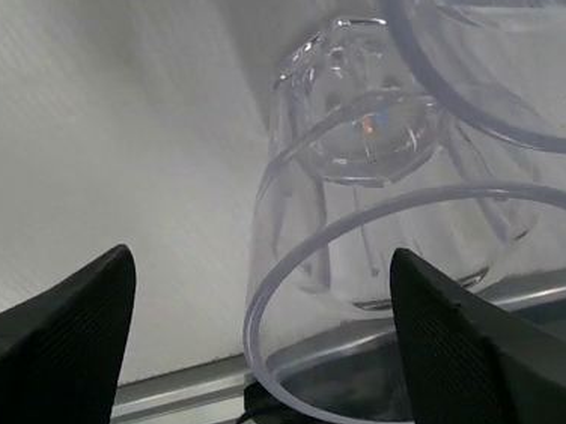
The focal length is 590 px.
[INFO] depth reading for the spot at pixel column 428, row 238: 238 mm
[INFO] the spot at pixel column 258, row 128 camera range: 196 mm
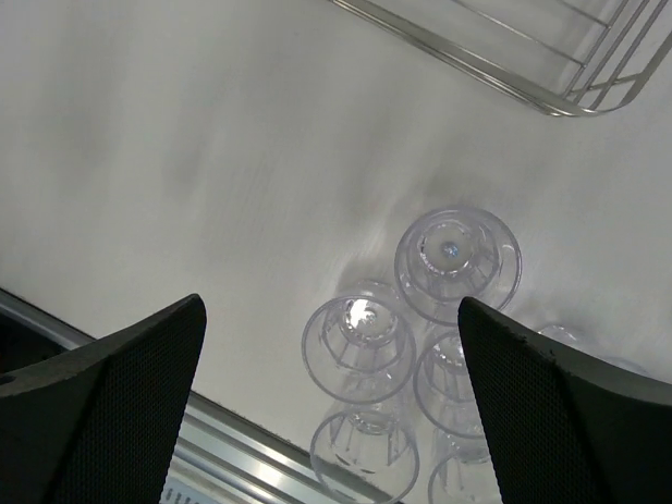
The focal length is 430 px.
[INFO] depth reading for the spot at pixel column 209, row 34: 376 mm
[INFO] the spot at pixel column 396, row 122 camera range: 360 mm
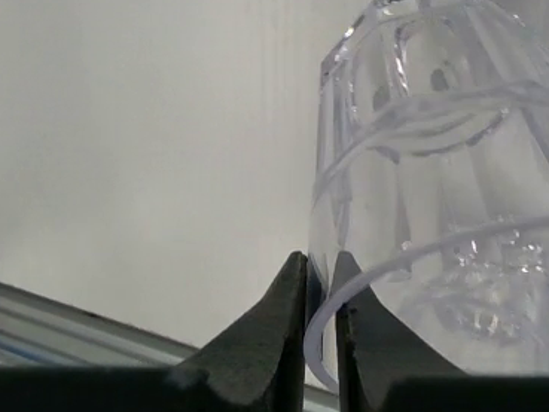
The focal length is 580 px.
[INFO] depth reading for the spot at pixel column 156, row 168: 319 mm
[INFO] the spot at pixel column 302, row 134 camera range: 265 mm
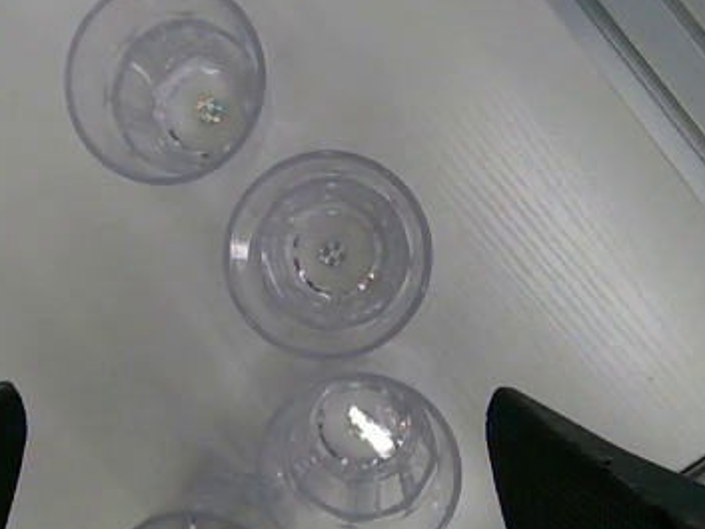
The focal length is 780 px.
[INFO] depth reading for the spot at pixel column 508, row 260: 397 mm
[INFO] the spot at pixel column 76, row 20 camera range: 400 mm
